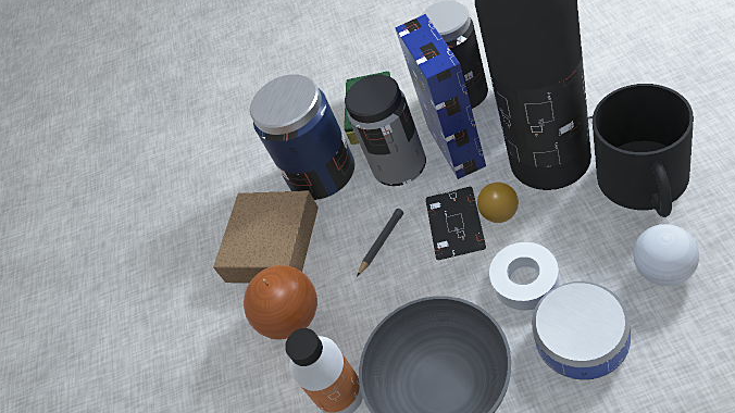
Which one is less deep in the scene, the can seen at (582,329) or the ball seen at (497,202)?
the can
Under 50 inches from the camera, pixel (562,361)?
yep
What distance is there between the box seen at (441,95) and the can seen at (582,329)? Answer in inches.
10.3 inches
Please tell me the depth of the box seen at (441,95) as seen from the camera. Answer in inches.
29.8 inches
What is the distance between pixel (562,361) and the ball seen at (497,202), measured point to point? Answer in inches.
7.1 inches
